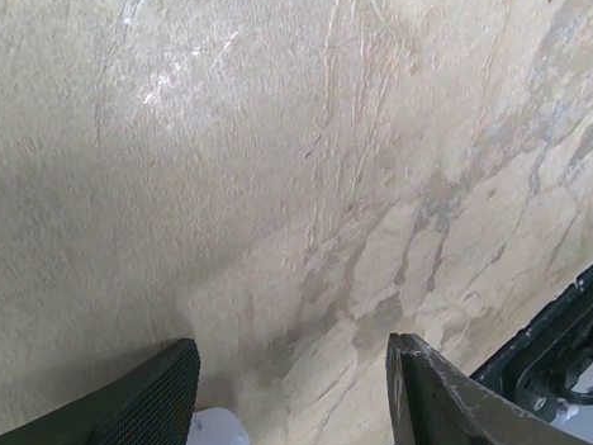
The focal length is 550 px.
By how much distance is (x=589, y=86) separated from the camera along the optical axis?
21.8 centimetres

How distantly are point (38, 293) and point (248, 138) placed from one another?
5.8cm

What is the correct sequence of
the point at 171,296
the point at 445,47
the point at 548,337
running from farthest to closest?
the point at 548,337
the point at 445,47
the point at 171,296

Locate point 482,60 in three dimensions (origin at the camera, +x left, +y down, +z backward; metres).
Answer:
(-0.059, -0.051, -0.172)

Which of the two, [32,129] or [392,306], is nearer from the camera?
[32,129]

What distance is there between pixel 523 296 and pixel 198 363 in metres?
0.183

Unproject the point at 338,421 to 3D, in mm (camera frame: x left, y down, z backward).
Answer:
(-17, 80, -213)

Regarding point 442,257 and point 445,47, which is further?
point 442,257

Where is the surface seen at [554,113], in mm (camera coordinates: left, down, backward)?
(-101, -43, -210)

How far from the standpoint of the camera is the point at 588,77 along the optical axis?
0.215m

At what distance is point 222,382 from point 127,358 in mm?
35

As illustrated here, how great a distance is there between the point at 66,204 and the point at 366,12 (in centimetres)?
8.5

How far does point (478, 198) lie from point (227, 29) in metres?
0.123

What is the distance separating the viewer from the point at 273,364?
174 mm

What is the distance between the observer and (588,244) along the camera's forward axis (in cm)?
29.0

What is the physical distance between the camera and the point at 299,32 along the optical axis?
0.426 feet

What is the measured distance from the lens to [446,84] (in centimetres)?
16.7

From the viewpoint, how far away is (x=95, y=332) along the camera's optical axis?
0.131 metres

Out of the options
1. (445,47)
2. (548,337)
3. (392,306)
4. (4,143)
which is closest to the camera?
(4,143)

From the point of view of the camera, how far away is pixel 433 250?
20.1 cm

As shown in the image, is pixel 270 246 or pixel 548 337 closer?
pixel 270 246

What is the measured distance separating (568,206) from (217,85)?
19.7 centimetres

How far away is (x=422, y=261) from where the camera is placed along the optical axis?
0.654ft
